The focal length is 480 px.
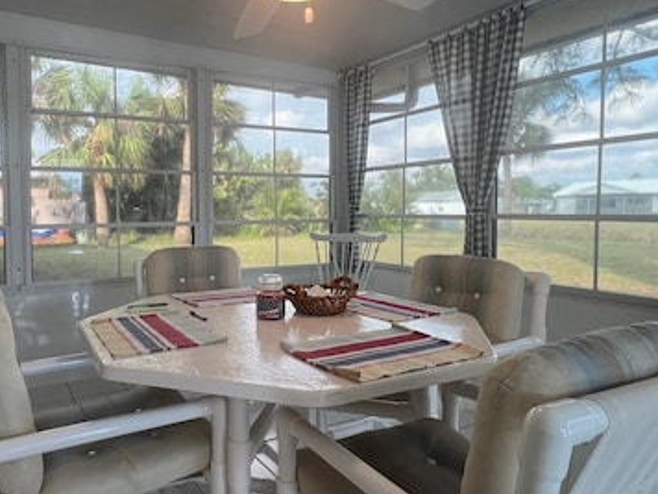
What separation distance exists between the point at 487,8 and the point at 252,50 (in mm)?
1572

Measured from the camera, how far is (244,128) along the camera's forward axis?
372cm

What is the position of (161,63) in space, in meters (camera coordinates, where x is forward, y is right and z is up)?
(3.21, -1.21, 1.31)

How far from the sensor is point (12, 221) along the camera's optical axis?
2659 mm

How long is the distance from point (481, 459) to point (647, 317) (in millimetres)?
2397

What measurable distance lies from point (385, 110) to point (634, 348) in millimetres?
3453

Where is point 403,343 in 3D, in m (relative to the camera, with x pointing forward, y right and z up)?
(1.38, 0.18, -0.26)

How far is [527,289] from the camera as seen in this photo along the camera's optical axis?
2087 millimetres

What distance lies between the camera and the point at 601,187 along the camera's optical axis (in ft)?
9.55

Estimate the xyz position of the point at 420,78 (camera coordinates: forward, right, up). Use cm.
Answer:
(376, 63, 126)

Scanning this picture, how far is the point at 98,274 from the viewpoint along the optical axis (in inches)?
120

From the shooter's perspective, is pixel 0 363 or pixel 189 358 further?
pixel 189 358

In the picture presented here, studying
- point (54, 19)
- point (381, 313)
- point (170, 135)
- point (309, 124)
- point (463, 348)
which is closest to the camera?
point (463, 348)

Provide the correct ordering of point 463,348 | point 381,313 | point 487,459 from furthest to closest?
point 381,313 > point 463,348 > point 487,459

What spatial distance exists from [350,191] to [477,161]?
1.25 m

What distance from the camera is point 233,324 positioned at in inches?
59.9

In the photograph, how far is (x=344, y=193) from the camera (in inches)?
170

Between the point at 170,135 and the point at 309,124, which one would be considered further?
the point at 309,124

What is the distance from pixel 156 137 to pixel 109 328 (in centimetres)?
221

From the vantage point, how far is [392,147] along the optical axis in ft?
13.1

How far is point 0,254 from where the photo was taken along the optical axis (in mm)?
2657

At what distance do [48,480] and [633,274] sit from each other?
9.19 ft
